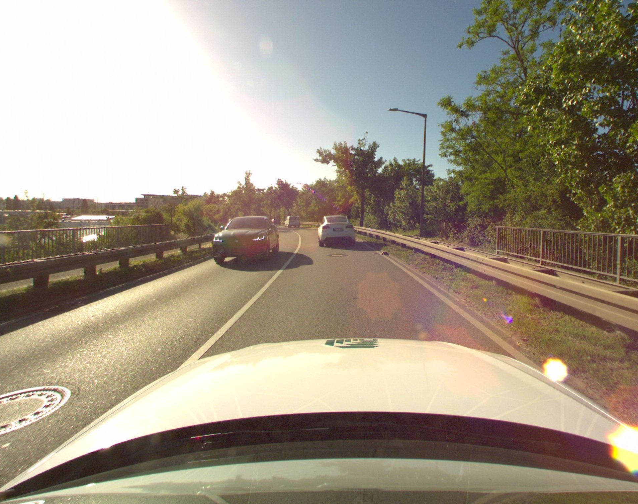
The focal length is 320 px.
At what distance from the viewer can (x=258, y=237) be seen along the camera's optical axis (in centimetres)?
1217

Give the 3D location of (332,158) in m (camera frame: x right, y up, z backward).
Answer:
(1.19, 7.88, -26.76)

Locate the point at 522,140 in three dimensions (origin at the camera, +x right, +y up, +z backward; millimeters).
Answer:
(8838, 4708, -12807)

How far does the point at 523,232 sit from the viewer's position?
31.0 ft

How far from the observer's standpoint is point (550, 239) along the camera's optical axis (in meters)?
8.30

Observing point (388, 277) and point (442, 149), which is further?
point (442, 149)

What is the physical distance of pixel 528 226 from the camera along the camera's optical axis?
370 inches

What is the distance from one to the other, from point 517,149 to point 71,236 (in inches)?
681

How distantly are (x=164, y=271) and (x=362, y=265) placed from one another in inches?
236

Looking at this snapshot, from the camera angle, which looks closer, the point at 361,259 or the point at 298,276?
the point at 298,276

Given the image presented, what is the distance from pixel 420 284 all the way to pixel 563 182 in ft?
15.6

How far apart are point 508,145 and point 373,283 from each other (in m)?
11.1

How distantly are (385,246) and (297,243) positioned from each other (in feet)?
20.6

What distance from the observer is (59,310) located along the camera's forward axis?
6203 millimetres

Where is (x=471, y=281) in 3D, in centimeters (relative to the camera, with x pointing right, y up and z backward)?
(311, -59, -639)

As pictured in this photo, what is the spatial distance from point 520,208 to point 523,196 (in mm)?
672

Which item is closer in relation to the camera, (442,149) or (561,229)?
(561,229)

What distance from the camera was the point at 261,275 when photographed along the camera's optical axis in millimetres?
9031

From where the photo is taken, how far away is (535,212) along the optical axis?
10.4 meters

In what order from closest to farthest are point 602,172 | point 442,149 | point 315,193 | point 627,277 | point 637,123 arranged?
point 637,123 → point 627,277 → point 602,172 → point 442,149 → point 315,193

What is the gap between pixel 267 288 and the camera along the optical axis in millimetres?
7314

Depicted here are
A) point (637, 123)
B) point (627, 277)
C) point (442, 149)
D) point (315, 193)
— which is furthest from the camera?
point (315, 193)

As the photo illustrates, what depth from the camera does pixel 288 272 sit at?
9.33 meters
